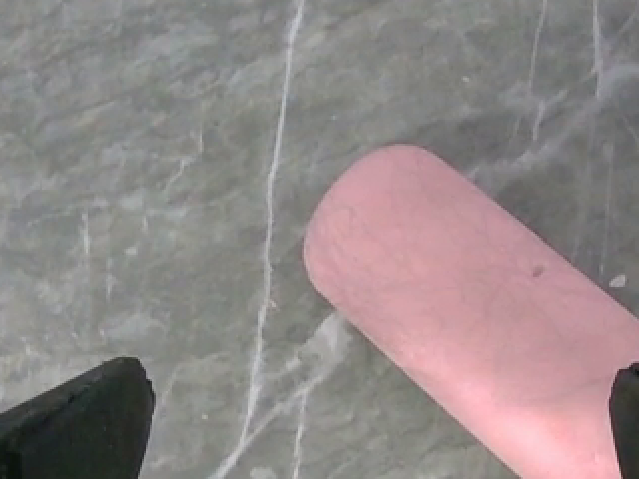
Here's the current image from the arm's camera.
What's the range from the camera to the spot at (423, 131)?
29.4 centimetres
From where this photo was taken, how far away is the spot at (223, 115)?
31.7 centimetres
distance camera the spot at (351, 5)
31.3 centimetres
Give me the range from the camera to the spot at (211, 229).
30.7 centimetres
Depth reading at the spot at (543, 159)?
27.9 centimetres
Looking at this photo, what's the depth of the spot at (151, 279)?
30.9 centimetres
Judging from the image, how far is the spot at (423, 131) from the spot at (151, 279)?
11.8 centimetres
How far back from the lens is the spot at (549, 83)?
28.5 centimetres
